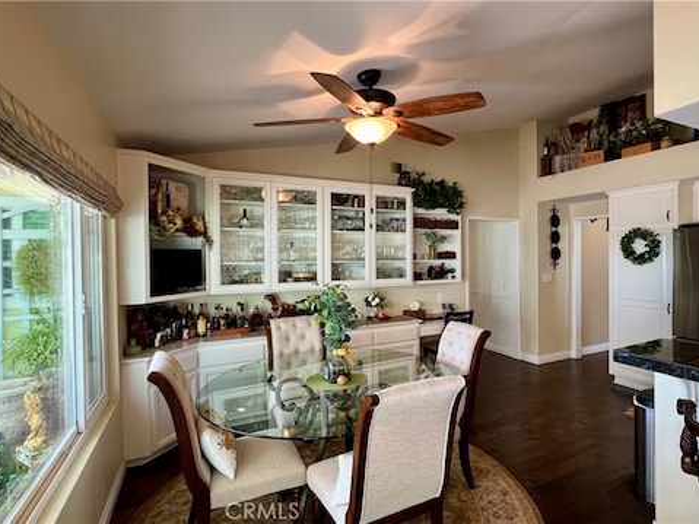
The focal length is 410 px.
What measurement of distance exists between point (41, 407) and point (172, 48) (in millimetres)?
1725

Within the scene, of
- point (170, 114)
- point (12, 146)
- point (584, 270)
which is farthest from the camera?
point (584, 270)

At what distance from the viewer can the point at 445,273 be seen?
16.6ft

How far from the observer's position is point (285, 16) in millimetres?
1837

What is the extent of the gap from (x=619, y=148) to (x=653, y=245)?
1179 millimetres

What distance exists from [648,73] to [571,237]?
2.47 meters

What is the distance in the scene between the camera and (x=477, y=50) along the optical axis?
245 centimetres

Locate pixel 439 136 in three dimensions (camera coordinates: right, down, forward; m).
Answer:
(0.64, -0.88, 2.81)

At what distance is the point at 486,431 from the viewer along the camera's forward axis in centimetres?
340

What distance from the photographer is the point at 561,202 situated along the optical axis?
5350mm

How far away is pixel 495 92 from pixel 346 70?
1.56 meters

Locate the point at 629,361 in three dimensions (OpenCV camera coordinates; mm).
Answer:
(1398, 495, 1917)

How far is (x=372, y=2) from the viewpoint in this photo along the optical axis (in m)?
1.80

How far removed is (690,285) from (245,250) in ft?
13.8

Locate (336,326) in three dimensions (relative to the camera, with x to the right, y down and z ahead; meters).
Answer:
(-0.07, 0.40, 2.56)

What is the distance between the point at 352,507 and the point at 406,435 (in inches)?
14.5

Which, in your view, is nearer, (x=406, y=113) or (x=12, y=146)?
(x=12, y=146)

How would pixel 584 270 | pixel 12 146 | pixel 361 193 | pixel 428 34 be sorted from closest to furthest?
pixel 12 146 < pixel 428 34 < pixel 361 193 < pixel 584 270

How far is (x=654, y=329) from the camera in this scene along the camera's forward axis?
13.7 feet

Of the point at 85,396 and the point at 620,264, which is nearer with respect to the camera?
the point at 85,396

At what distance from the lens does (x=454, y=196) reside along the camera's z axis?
4.98 metres

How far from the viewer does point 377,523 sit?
5.85 ft

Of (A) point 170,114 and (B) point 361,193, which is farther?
(B) point 361,193
